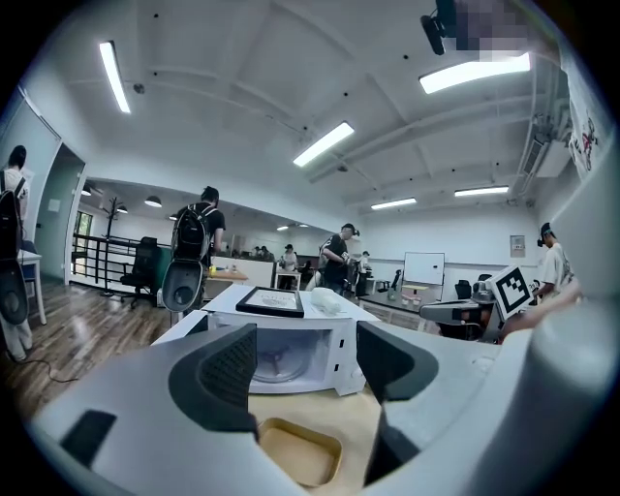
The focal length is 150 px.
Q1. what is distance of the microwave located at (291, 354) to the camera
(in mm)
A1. 441 millimetres.

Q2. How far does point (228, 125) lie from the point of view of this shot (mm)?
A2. 2314 millimetres.

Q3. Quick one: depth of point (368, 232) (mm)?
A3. 5415 millimetres.

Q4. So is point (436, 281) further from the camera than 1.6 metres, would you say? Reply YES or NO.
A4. YES.

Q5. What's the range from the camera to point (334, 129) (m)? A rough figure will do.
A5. 1.58 metres.

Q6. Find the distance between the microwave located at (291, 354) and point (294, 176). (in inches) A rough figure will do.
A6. 158 inches.

